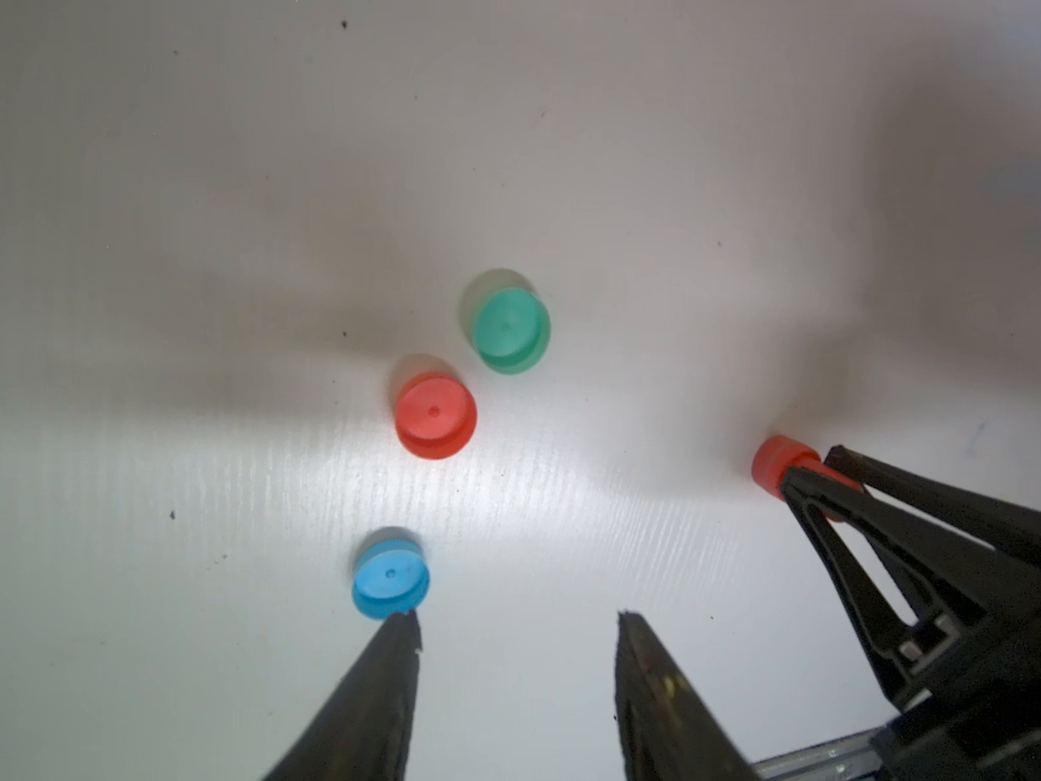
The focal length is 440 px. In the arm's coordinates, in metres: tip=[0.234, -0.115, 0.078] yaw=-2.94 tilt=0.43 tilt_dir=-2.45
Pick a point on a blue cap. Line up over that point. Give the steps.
Blue cap: at (392, 582)
Going straight down, the gripper lands at: (444, 489)
Offset right in the image: about -0.020 m
Offset up in the image: about -0.030 m
Image right, in the arm's axes = (cos(yaw), sin(yaw)) = (cos(-2.94), sin(-2.94)) = (-0.980, -0.200)
Image up, in the arm's axes = (-sin(yaw), cos(yaw)) = (0.200, -0.980)
Move = offset right * image right + offset up * image up = -0.020 * (-0.980, -0.200) + (-0.030) * (0.200, -0.980) = (0.014, 0.033) m
New position = tip + move = (0.234, -0.115) + (0.014, 0.033) = (0.248, -0.082) m
Length of the move = sqrt(0.014^2 + 0.033^2) = 0.036 m
Lined up already (within 0.02 m)? 0.036 >= 0.02, so no
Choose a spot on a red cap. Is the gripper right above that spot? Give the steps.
Red cap: at (434, 416)
Going straight down, the gripper lands at: (444, 489)
Offset right in the image: about -0.003 m
Offset up in the image: about 0.027 m
Image right, in the arm's axes = (cos(yaw), sin(yaw)) = (cos(-2.94), sin(-2.94)) = (-0.980, -0.200)
Image up, in the arm's axes = (-sin(yaw), cos(yaw)) = (0.200, -0.980)
Move = offset right * image right + offset up * image up = -0.003 * (-0.980, -0.200) + 0.027 * (0.200, -0.980) = (0.008, -0.026) m
New position = tip + move = (0.234, -0.115) + (0.008, -0.026) = (0.242, -0.141) m
Length of the move = sqrt(0.008^2 + (-0.026)^2) = 0.027 m
Lined up (within 0.02 m)? 0.027 >= 0.02, so no
